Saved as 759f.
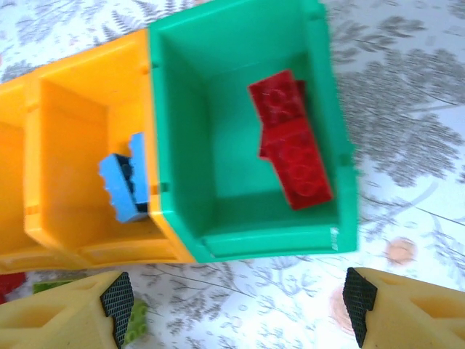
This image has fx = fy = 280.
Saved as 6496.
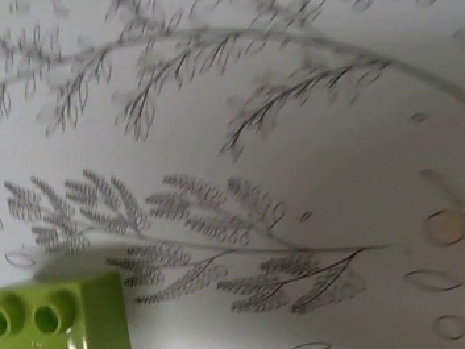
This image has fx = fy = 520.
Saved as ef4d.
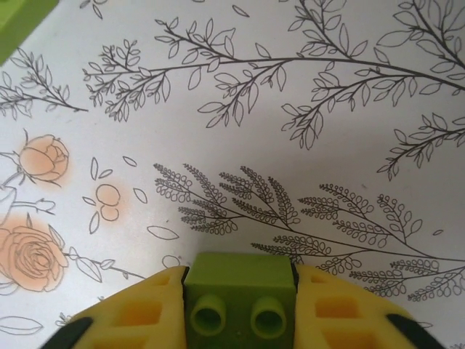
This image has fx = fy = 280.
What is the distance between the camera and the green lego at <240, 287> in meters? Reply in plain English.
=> It's about 0.079 meters away.
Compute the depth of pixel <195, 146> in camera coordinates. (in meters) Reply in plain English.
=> Close to 0.092 meters.
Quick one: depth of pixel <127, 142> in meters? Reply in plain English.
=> 0.094 meters, roughly.
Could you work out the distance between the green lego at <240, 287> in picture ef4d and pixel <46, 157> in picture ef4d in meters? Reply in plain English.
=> The distance is about 0.080 meters.
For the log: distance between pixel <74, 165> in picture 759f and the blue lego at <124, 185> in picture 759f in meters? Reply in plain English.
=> Straight line: 0.053 meters.
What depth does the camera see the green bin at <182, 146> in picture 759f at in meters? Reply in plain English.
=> Estimated at 0.206 meters.
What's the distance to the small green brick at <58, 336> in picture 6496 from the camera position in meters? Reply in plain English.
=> It's 0.127 meters away.
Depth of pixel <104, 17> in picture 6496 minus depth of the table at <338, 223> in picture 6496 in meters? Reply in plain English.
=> It's 0.020 meters farther away.
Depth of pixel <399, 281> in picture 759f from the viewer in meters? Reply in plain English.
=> It's about 0.077 meters away.
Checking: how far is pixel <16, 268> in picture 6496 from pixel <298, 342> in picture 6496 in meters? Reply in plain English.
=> Estimated: 0.089 meters.
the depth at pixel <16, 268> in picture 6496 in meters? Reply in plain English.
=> I'd say 0.154 meters.
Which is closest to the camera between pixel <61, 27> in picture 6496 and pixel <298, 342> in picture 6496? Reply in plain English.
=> Going with pixel <298, 342> in picture 6496.
